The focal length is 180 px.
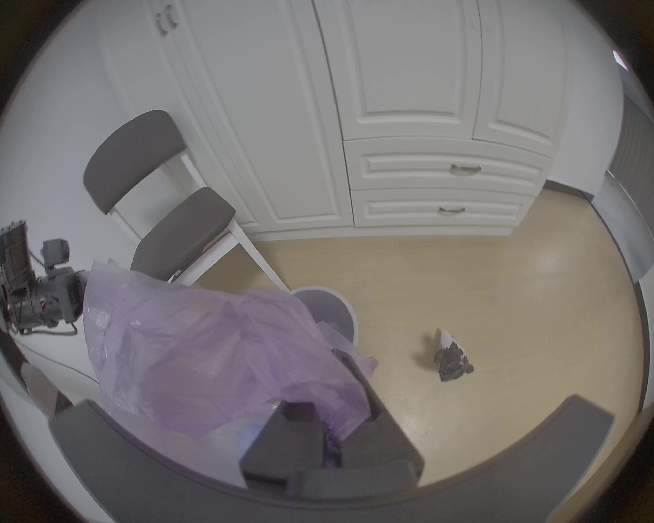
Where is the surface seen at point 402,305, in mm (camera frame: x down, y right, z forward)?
(155, 272, 590)

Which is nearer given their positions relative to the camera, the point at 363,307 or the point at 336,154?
the point at 336,154

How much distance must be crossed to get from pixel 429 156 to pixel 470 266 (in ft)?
1.540

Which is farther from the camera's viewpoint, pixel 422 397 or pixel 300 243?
pixel 300 243

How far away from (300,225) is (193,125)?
1.912 ft

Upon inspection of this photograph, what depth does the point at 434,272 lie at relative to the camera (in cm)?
63.1

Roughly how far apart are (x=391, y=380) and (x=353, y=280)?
1.252ft

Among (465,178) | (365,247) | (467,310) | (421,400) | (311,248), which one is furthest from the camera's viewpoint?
(311,248)

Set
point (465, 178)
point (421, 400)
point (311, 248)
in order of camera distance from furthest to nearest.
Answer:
point (311, 248) > point (465, 178) > point (421, 400)

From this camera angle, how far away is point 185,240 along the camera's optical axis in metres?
0.342

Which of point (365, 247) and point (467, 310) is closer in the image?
point (467, 310)

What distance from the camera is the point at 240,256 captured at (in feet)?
3.005

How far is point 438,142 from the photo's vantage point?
402mm

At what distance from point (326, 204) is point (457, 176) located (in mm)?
487

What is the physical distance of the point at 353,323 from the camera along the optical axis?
1.189ft

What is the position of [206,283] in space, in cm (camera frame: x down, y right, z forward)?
(11.6, -66.7, 86.2)

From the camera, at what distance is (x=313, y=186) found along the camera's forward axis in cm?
61.0

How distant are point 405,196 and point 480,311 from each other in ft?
1.656

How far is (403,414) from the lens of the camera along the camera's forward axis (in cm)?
39.3

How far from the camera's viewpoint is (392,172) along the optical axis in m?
0.518

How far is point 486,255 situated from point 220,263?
1.353m

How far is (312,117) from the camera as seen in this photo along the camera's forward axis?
41.1cm

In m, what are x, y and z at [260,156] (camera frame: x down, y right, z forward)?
(-0.357, -0.223, 0.524)
